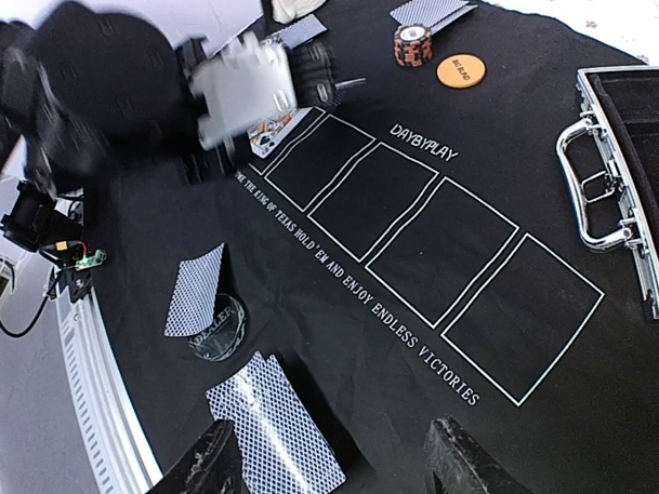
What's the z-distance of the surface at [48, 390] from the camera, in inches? Estimated at 14.9 inches.
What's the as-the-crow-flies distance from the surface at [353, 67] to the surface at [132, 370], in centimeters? Somewhere around 40.4 centimeters.
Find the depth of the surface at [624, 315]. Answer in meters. Around 0.182 meters.
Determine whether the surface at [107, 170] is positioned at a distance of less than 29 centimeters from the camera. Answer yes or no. yes
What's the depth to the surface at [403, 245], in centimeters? It's about 26.9 centimeters away.
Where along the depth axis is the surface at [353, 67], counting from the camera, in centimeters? About 38.4 centimeters.
